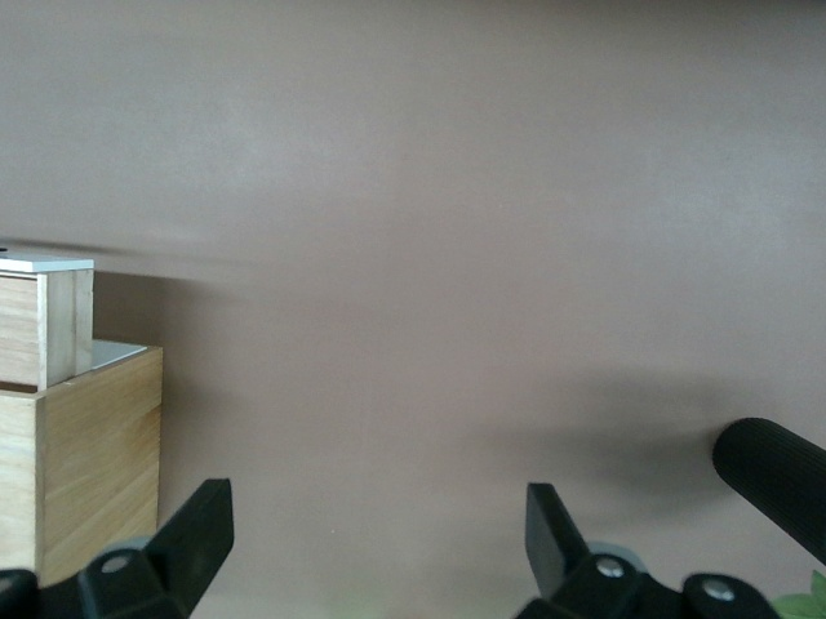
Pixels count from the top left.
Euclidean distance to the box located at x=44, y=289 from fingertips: 434 millimetres
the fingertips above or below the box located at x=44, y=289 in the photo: below
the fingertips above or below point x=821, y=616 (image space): above
